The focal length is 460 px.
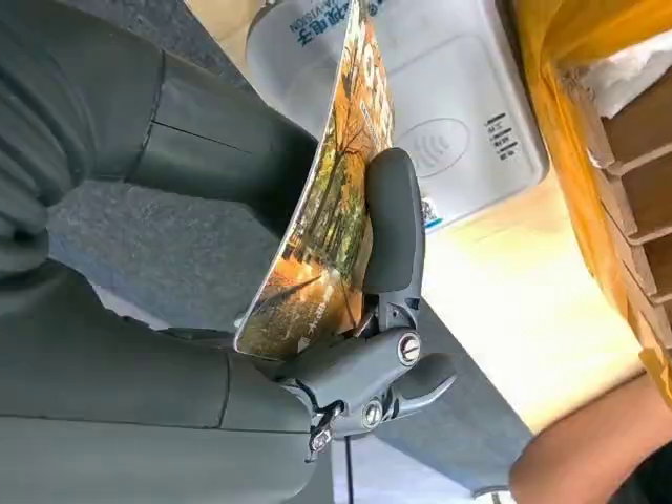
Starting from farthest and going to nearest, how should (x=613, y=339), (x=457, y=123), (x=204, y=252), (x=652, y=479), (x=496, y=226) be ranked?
(x=204, y=252) > (x=652, y=479) > (x=613, y=339) > (x=496, y=226) > (x=457, y=123)

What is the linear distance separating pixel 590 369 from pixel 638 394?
0.068m

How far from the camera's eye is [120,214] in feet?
4.033

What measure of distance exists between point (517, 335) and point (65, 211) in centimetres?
121.5

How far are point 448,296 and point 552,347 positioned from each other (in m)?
0.135

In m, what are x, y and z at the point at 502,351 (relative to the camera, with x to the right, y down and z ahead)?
(0.138, 0.082, 0.369)

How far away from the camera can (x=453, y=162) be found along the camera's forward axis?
19.1 cm

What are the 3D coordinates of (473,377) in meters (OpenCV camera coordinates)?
(0.639, 0.585, 2.075)

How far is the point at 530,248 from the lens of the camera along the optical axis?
0.280 metres

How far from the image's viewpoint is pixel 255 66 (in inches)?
6.44

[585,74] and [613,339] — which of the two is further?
[613,339]

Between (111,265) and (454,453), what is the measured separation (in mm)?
2346

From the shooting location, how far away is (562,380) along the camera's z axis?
42.2 cm

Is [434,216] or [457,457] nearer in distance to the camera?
[434,216]

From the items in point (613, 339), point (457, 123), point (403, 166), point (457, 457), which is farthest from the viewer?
point (457, 457)

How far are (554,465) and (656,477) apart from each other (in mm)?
281

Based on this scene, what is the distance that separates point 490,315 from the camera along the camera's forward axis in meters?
0.330

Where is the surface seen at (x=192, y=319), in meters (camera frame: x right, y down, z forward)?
(-0.493, 0.235, 1.598)

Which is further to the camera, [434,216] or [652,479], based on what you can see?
[652,479]

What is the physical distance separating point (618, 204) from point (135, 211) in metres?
1.250

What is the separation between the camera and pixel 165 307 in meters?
1.539

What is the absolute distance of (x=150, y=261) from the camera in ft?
4.509

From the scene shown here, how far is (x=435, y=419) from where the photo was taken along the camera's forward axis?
2.389 meters
